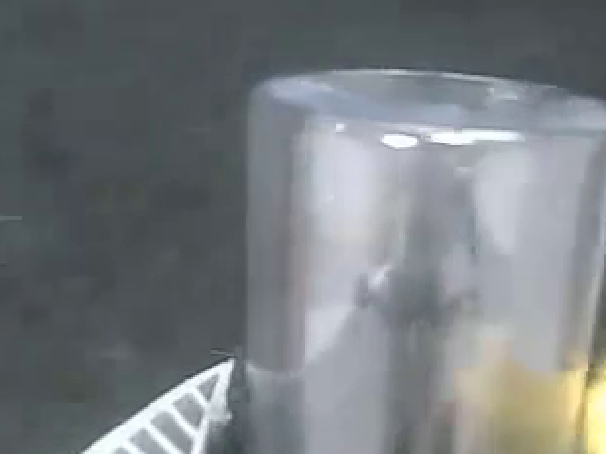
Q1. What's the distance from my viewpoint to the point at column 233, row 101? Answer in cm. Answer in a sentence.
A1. The point at column 233, row 101 is at a depth of 17.6 cm.

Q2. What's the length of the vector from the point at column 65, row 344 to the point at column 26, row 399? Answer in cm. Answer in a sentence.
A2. The straight-line distance between the point at column 65, row 344 and the point at column 26, row 399 is 1.3 cm.

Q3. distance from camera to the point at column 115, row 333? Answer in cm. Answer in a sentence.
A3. The distance between the lens and the point at column 115, row 333 is 17.7 cm.

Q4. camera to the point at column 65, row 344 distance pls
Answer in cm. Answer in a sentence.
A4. The point at column 65, row 344 lies at roughly 17.7 cm from the camera.

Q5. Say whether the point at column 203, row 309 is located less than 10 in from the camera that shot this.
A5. Yes.

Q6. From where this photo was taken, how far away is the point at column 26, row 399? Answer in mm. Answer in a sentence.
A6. The point at column 26, row 399 is at a depth of 177 mm.

